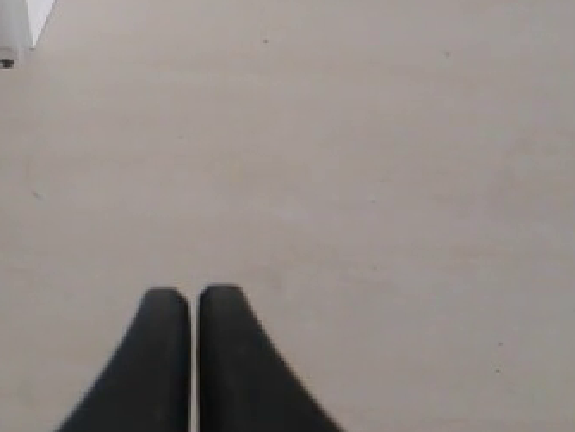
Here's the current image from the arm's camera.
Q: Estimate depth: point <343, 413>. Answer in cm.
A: Somewhere near 31cm.
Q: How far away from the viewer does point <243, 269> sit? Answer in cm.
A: Depth: 35cm.
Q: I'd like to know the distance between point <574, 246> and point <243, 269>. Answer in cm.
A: Straight line: 14cm.
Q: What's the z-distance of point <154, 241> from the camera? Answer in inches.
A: Close to 14in.
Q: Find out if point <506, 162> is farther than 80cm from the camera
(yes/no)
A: No.
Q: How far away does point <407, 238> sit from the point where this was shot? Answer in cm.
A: It's about 37cm away.
